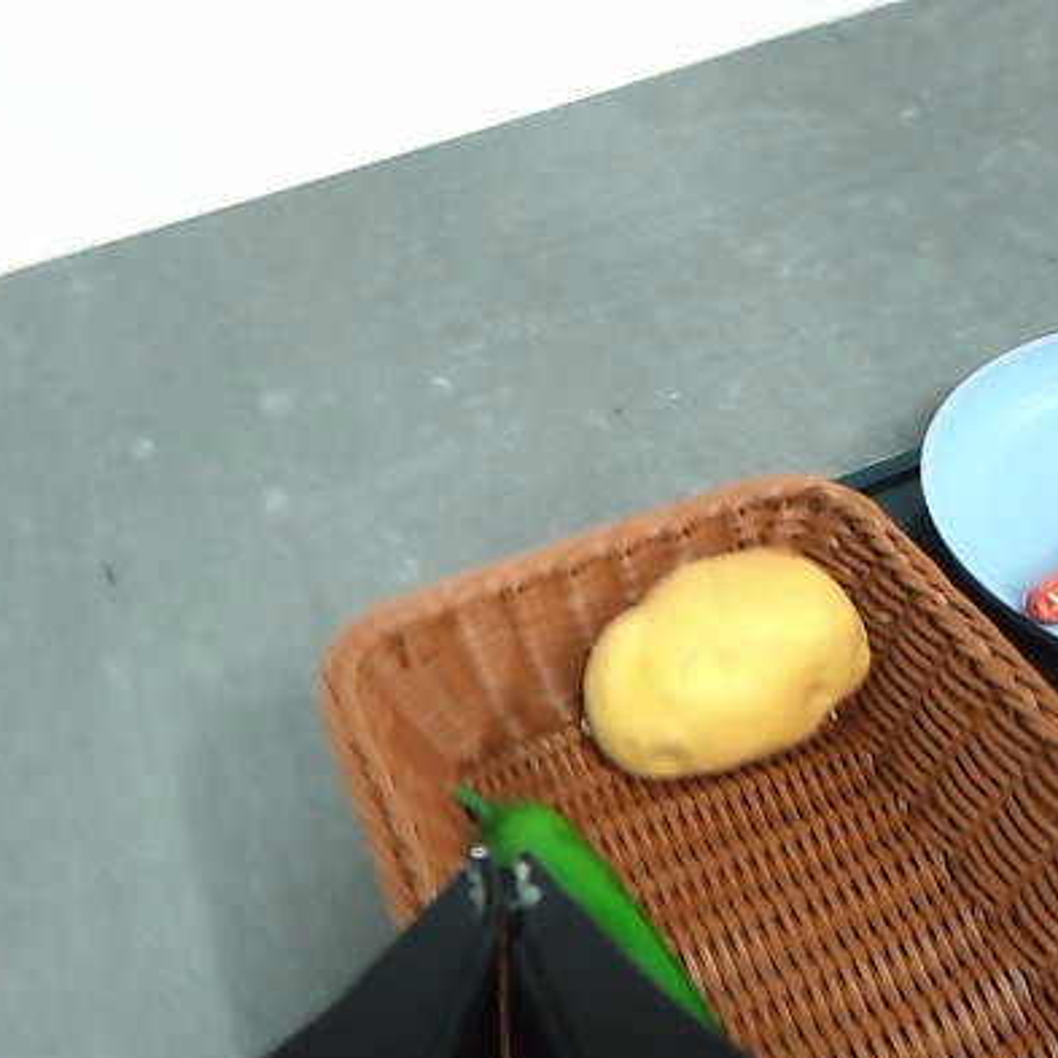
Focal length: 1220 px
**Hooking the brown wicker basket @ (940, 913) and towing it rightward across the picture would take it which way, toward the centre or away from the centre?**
away from the centre

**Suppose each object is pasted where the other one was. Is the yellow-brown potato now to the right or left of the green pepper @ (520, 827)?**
left

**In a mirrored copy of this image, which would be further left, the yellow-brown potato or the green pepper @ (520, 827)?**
the yellow-brown potato

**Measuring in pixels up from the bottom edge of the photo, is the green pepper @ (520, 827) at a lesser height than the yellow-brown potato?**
yes

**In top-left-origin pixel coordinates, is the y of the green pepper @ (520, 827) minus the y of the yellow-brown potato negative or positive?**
positive

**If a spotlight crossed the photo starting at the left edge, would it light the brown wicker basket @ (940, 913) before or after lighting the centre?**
after

